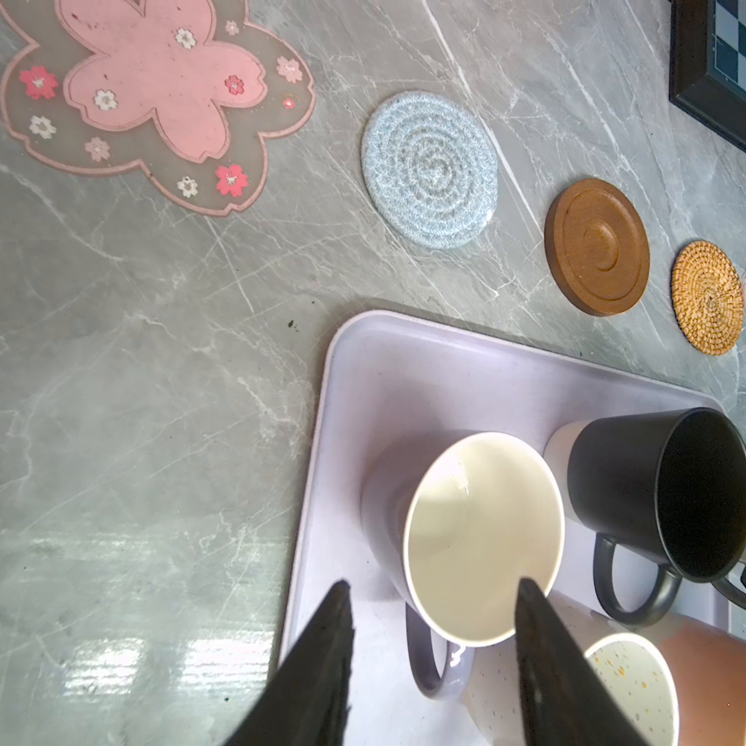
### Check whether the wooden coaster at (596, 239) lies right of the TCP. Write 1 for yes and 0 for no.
1

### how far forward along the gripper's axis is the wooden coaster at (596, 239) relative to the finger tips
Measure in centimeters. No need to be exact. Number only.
30

